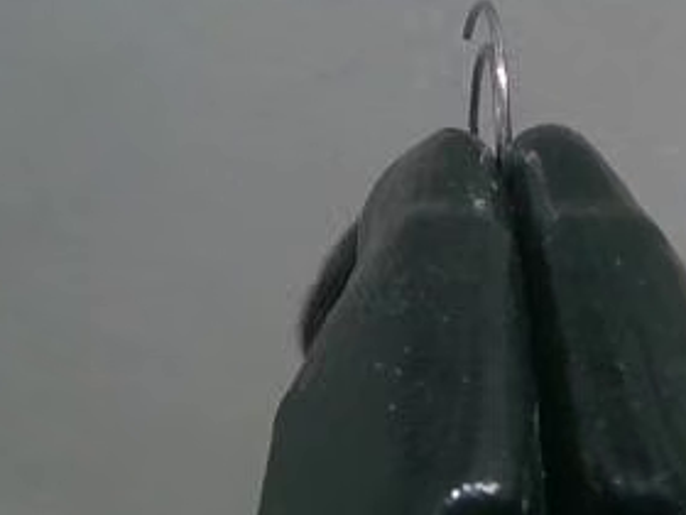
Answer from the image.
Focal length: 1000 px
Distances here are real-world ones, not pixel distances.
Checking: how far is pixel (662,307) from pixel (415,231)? approx 0.018 m
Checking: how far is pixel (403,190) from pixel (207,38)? approx 0.534 m
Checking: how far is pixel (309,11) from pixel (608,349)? approx 0.524 m
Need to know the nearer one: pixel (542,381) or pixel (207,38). It's pixel (542,381).
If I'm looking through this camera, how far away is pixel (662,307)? Roughly 0.067 m from the viewpoint.
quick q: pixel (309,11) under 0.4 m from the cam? No.
